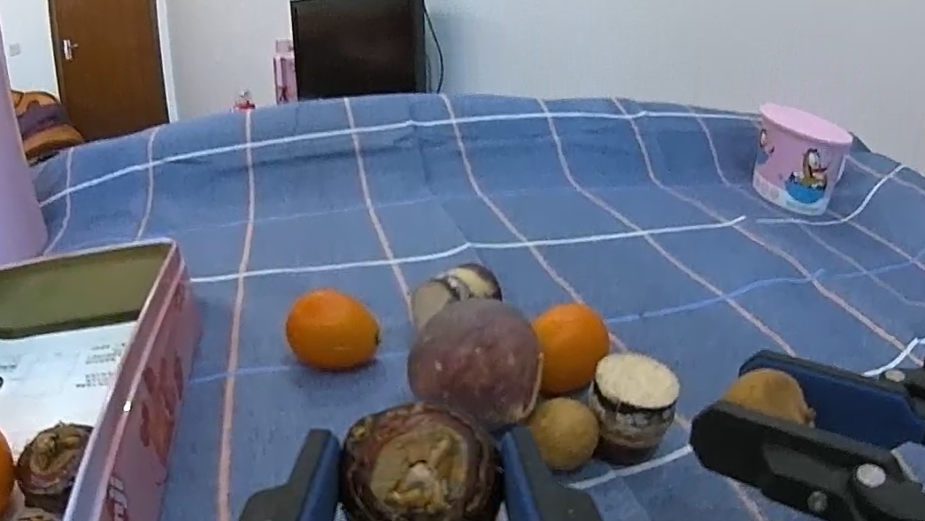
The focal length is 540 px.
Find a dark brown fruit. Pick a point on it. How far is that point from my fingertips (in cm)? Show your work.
Where the fingertips would meet: at (418, 448), depth: about 13.1 cm
Dark brown fruit: at (476, 359), depth: about 17.8 cm
Forward = object depth - fingertip depth = 17.8 - 13.1 = 4.7 cm
Right of the fingertips: about 1.9 cm
Down from the fingertips: about -1.8 cm
Straight-line distance = sqrt(forward^2 + right^2 + down^2) = sqrt(4.7^2 + 1.9^2 + (-1.8)^2) = 5.4 cm
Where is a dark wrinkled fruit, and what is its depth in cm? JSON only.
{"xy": [422, 478], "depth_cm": 10.6}
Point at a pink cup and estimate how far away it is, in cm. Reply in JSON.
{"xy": [800, 159], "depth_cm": 39.5}
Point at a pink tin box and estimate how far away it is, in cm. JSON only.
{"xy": [136, 283], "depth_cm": 25.5}
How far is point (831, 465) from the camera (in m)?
0.089
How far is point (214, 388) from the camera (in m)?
0.224
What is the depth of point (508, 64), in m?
1.496
